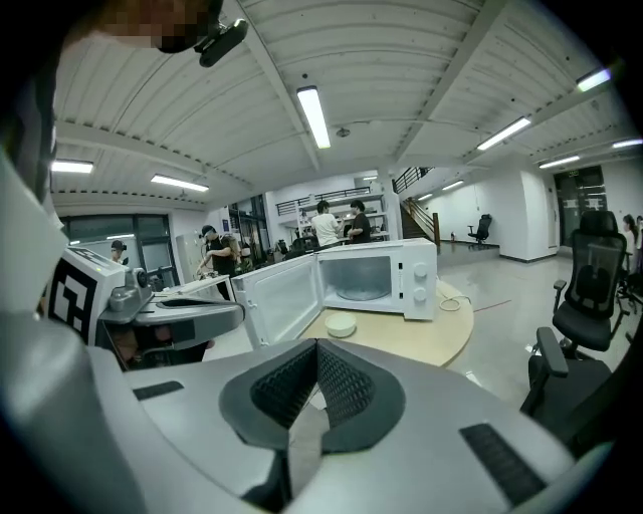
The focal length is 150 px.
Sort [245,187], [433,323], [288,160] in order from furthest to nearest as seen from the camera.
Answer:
1. [245,187]
2. [288,160]
3. [433,323]

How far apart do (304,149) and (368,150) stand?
1394 millimetres

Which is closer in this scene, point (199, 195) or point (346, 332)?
point (346, 332)

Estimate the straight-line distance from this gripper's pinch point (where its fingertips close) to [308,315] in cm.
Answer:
47.1

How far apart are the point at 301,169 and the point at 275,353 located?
409.6 cm

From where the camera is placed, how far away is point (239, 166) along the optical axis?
2.641 m

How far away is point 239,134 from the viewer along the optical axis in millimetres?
1727

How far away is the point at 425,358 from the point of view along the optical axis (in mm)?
294

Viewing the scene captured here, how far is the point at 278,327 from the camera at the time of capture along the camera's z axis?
16.53 inches

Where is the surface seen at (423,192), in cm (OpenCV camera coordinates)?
(363.2, -248.8, 442.4)

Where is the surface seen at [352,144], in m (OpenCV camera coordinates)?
(0.648, -2.370, 2.528)

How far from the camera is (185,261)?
3.146 m

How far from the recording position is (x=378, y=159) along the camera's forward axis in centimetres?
308.3

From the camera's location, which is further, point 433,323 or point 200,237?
point 200,237

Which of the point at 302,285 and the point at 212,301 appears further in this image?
the point at 302,285

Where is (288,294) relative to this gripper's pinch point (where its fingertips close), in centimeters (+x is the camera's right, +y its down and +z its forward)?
(-9.1, 4.7, 37.0)

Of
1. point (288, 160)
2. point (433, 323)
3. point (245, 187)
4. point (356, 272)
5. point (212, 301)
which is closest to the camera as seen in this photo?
point (212, 301)

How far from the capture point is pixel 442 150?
2.486 metres

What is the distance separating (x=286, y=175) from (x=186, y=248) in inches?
124.74

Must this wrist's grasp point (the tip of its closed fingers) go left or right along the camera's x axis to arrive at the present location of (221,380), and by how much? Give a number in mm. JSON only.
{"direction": "left", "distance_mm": 32}

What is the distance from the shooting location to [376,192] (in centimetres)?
301.6

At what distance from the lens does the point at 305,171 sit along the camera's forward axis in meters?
3.456

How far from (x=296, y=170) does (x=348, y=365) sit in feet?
13.548

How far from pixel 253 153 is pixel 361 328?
3.230 meters

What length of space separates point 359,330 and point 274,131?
9.182 ft

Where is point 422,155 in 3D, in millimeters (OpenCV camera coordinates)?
(2510, -2643, 2822)

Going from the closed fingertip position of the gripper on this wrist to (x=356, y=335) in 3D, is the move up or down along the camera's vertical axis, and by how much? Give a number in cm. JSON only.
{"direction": "down", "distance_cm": 17.7}
